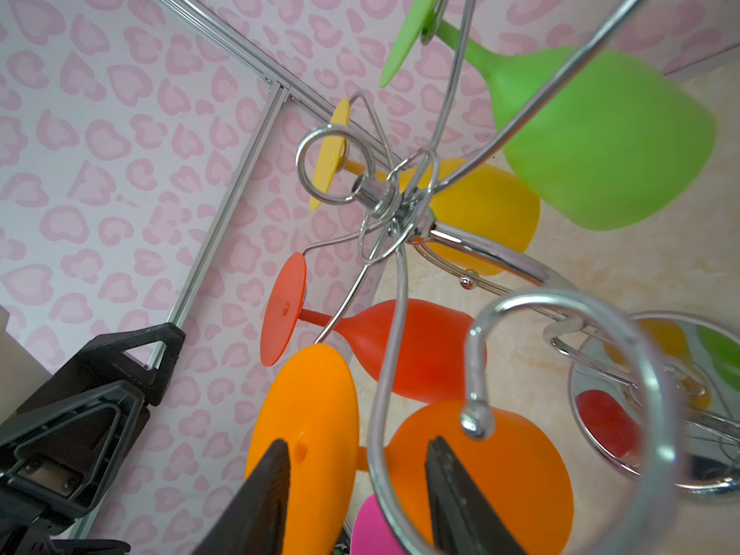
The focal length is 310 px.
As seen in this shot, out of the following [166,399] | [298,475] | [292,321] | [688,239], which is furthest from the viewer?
[166,399]

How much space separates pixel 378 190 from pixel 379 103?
0.633 meters

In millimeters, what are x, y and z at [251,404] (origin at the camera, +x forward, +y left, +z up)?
(736, 289, -288)

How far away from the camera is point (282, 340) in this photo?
18.9 cm

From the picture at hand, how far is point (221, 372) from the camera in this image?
70.1 cm

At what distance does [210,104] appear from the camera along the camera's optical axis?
0.655 m

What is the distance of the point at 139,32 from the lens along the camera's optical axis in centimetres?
58.8

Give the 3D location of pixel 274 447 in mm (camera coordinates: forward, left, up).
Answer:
(85, 27, -45)

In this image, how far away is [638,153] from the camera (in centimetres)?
17.3

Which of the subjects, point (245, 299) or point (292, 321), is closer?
point (292, 321)

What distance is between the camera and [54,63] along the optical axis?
0.534 meters

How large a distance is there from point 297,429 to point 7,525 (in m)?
0.272

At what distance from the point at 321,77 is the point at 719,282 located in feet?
2.311

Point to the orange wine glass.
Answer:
(306, 422)

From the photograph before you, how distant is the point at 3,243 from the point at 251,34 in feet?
1.945

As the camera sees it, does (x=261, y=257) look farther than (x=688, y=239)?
Yes

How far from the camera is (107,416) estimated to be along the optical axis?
0.641ft

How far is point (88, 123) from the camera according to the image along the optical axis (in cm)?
56.1

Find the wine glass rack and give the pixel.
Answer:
(484, 252)
